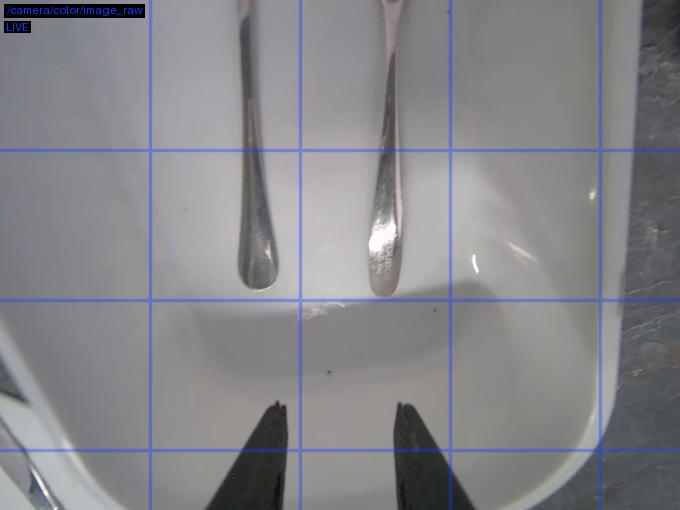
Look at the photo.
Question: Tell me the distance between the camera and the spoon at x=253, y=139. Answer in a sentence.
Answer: The camera sees the spoon at x=253, y=139 at a depth of 13.7 cm.

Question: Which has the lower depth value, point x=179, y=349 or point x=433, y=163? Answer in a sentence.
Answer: Of point x=179, y=349 and point x=433, y=163, the one in front from the camera's view is point x=433, y=163.

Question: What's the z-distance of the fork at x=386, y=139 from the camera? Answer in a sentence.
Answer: From where the picture was taken, the fork at x=386, y=139 is about 13.6 cm away.

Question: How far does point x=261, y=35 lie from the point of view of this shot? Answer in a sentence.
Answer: The estimated depth of point x=261, y=35 from the camera is 12.4 cm.

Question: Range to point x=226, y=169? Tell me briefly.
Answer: Measured from the camera, point x=226, y=169 is 14.3 cm away.

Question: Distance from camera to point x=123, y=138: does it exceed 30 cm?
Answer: no

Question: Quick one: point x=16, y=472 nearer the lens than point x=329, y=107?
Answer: no

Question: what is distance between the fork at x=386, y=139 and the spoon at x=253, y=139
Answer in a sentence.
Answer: The Euclidean distance from the fork at x=386, y=139 to the spoon at x=253, y=139 measures 5.3 cm.

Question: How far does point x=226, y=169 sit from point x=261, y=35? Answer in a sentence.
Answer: Measured point to point, point x=261, y=35 and point x=226, y=169 are 5.0 cm apart.

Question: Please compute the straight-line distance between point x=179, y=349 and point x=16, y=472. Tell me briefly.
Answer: The straight-line distance between point x=179, y=349 and point x=16, y=472 is 14.7 cm.

